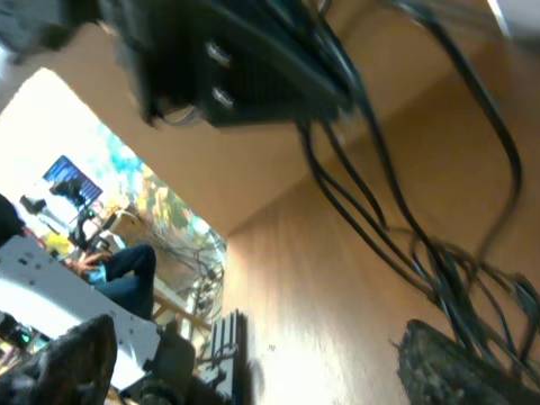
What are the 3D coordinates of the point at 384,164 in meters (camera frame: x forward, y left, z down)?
(0.720, -0.223, -0.074)

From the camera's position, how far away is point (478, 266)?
0.423 m

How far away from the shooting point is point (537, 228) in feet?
1.343

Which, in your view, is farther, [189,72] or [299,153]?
[299,153]

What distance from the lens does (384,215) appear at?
1.988ft

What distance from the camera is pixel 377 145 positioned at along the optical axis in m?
0.797

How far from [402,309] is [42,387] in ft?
1.463

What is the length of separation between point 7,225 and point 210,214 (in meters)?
0.606

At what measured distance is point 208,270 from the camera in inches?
109.34

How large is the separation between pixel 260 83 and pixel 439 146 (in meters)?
0.578

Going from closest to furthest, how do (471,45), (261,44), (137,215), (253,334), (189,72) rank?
(261,44) < (189,72) < (253,334) < (471,45) < (137,215)

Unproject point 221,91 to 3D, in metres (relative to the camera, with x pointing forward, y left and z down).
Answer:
(0.170, 0.023, -0.052)

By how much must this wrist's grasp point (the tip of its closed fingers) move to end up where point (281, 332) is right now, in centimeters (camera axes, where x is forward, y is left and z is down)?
(46.5, -2.0, 16.4)

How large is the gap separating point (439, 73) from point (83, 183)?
7.590 ft

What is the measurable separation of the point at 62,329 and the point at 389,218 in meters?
0.473

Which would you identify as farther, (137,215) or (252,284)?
(137,215)

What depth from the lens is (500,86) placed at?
65.8cm

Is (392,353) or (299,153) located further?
(299,153)

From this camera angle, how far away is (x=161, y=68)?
0.170 metres

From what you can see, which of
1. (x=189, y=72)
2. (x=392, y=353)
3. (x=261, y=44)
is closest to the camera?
(x=261, y=44)

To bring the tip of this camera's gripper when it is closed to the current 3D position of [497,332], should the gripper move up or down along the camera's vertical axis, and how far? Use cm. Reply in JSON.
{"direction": "down", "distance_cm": 9.2}

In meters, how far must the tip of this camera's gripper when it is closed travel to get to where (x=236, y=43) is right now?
0.114

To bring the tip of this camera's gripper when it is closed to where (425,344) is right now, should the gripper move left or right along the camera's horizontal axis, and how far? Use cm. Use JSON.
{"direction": "right", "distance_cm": 3.7}

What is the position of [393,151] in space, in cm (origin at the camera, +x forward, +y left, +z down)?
(73.7, -24.7, -10.3)

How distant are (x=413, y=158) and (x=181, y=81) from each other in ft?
1.907

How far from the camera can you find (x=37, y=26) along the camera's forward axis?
21.7 centimetres

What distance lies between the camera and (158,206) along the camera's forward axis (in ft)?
8.689
